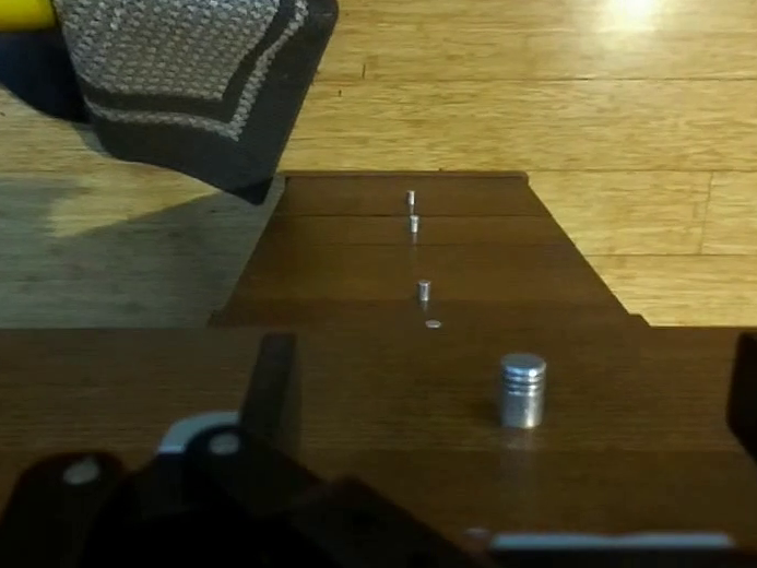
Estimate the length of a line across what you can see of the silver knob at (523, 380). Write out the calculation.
Physical size ≈ 1.9 cm
Edges: (522, 429), (524, 354)
Size in pixels = √((524 - 522)² + (429 - 354)²) = 75 px
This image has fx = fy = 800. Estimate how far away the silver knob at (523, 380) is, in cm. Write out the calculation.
Distance from the camera = focal length · physical size / size in pixels = 800 · 1.9 / 75 = 20.3 cm
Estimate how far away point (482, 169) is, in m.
1.206
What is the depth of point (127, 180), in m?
1.214
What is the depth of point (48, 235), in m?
1.243
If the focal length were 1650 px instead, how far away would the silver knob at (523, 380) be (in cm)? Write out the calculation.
Distance from the camera = focal length · physical size / size in pixels = 1650 · 1.9 / 75 = 41.8 cm
